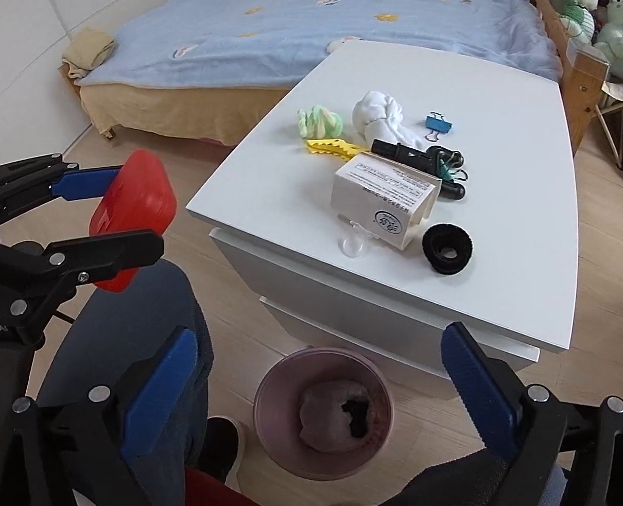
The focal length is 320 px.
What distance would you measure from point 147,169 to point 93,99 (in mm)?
1464

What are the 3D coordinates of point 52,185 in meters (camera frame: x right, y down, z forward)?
(-0.153, -0.038, 0.137)

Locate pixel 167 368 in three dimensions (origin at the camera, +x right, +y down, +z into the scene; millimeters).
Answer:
(-45, 36, 87)

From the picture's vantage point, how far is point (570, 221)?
0.20 m

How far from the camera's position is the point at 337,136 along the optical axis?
0.29 meters

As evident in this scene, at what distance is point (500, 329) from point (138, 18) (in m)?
1.89

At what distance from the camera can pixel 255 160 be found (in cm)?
30.7

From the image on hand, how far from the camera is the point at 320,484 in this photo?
0.52m

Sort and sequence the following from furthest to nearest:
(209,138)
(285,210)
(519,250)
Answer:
(209,138)
(285,210)
(519,250)

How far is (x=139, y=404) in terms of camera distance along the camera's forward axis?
0.226 ft

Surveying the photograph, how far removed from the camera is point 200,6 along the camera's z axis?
3.590ft

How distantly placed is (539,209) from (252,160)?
275mm

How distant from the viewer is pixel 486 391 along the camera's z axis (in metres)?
0.07

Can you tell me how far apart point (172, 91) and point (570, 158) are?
3.106 feet

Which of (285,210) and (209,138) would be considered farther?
(209,138)

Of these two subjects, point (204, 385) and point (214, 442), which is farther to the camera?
point (214, 442)

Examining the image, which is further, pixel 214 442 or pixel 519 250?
pixel 214 442

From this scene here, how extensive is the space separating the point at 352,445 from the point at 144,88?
3.706 feet

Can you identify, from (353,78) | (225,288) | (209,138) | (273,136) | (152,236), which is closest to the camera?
(152,236)

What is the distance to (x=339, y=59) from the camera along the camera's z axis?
399 millimetres

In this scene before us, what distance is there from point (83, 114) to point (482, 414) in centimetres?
230.4

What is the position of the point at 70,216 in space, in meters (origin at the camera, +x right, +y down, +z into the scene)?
(-1.133, -0.157, 1.165)

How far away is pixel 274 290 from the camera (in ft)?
1.28
